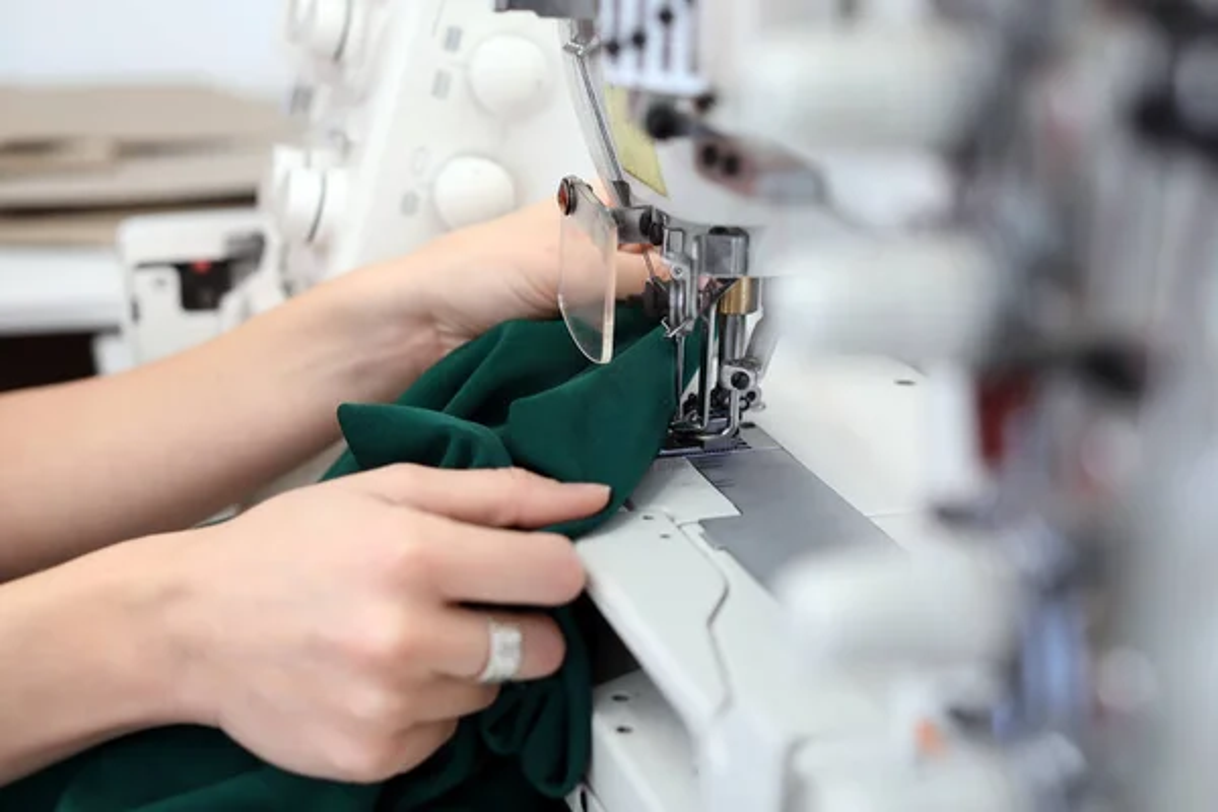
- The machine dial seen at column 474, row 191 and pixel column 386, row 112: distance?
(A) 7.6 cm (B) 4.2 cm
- B
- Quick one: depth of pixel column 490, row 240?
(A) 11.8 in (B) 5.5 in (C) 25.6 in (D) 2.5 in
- C
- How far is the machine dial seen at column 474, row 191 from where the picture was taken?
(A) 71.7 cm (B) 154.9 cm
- A
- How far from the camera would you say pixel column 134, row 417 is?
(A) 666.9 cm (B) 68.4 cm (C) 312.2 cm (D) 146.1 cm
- B
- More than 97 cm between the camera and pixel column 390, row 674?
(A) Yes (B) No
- B
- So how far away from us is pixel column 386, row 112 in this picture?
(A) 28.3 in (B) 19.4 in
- A
